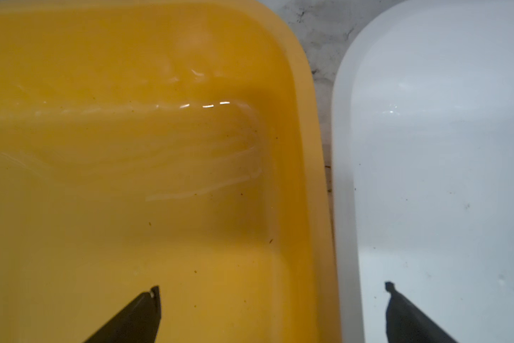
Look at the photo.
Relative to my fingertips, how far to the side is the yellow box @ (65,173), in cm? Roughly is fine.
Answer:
Left by 13 cm.
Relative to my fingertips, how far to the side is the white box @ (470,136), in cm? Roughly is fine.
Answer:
Right by 12 cm.
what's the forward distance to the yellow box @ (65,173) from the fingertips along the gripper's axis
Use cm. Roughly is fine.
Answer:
8 cm.
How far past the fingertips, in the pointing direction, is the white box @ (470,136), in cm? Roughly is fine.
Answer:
7 cm.
